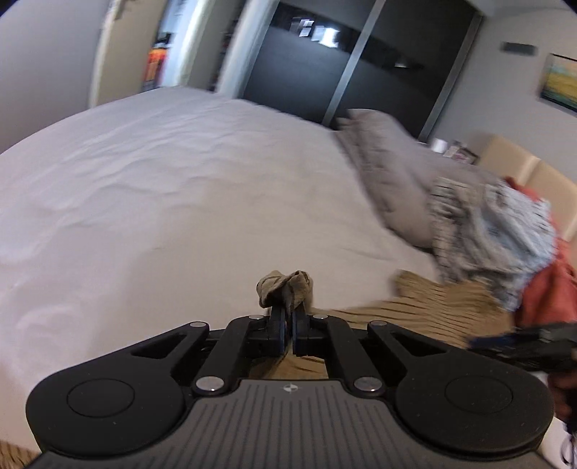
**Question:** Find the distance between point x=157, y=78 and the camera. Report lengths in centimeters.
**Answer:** Its depth is about 270.8 centimeters.

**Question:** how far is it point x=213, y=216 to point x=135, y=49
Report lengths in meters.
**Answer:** The distance is about 2.108 meters.

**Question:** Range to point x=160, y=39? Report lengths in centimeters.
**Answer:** 243.8 centimeters or so.

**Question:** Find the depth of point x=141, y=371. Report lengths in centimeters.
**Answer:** 5.8 centimeters.

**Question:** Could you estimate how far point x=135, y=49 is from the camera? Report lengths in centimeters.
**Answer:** It's about 142.9 centimeters away.

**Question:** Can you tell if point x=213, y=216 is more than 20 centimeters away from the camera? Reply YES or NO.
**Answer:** YES

